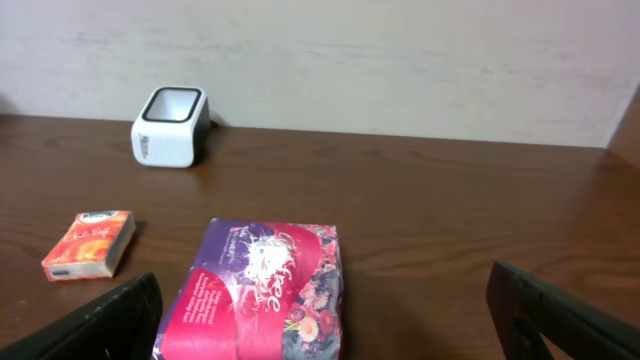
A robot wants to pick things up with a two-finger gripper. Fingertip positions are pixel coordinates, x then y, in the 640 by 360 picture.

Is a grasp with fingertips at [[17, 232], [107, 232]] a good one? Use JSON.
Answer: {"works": false, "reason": "finger_hits_object"}

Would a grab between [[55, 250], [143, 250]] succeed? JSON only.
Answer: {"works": true}

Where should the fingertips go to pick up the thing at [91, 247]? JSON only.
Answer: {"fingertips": [[37, 275], [122, 280]]}

